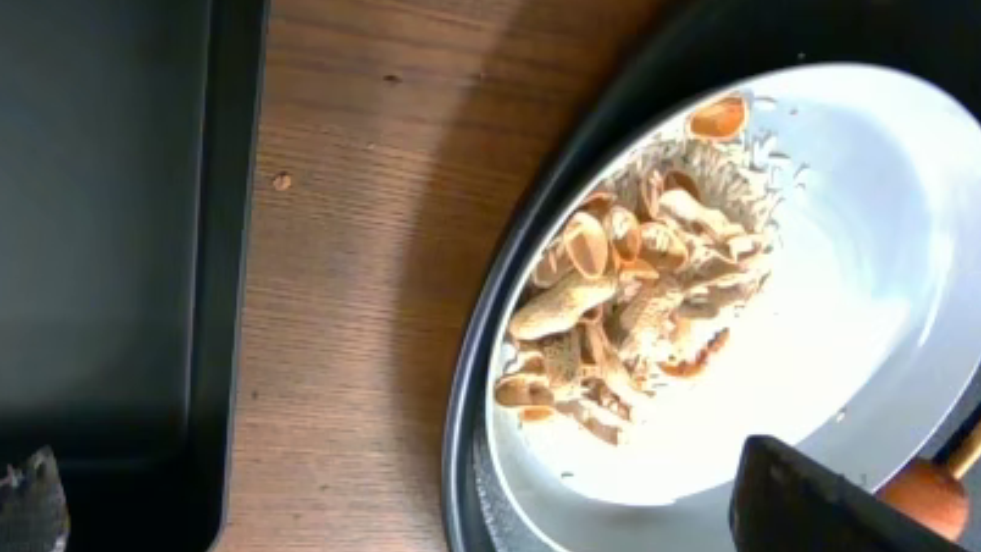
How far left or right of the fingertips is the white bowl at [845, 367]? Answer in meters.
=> To line the gripper up with the white bowl at [845, 367], it needs to move 0.162 meters to the right.
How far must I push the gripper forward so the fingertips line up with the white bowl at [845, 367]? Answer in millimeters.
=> The fingertips would come level with the white bowl at [845, 367] after a forward move of 163 millimeters.
